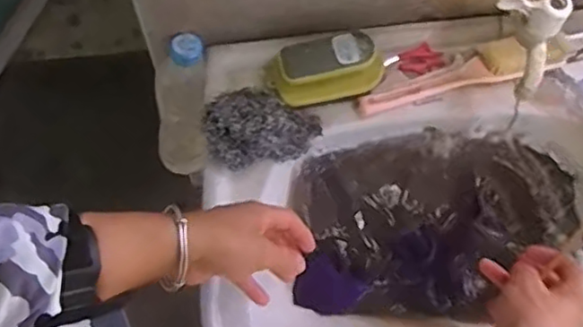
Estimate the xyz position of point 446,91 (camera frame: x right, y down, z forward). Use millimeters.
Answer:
(156, -73, 664)

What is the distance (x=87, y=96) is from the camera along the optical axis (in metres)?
1.448

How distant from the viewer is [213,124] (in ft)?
1.965

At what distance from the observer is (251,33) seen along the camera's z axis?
0.654 m

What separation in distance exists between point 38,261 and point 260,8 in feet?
1.152

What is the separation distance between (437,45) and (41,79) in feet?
3.478

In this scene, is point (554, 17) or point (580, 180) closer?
point (554, 17)

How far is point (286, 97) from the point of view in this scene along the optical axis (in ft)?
2.046

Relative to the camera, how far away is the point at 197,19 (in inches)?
24.23

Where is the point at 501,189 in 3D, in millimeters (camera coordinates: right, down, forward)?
(216, 27, 683)

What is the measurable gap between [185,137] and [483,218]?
34.0 centimetres

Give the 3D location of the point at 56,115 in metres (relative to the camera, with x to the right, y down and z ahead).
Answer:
(-0.545, -0.113, 1.443)

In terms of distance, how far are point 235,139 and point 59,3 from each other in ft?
3.625

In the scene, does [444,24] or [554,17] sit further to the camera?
[444,24]

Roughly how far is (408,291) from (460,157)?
0.150 m

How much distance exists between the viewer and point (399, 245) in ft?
2.201

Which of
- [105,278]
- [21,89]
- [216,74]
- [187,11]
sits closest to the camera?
[105,278]

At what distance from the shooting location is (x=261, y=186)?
0.640m

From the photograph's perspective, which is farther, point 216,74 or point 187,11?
point 216,74

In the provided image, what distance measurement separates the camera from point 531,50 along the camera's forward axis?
0.551 metres

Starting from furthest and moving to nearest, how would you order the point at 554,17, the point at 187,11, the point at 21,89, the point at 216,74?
the point at 21,89 > the point at 216,74 > the point at 187,11 > the point at 554,17

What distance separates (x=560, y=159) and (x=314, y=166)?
0.261 metres

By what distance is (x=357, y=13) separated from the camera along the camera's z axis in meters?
0.659
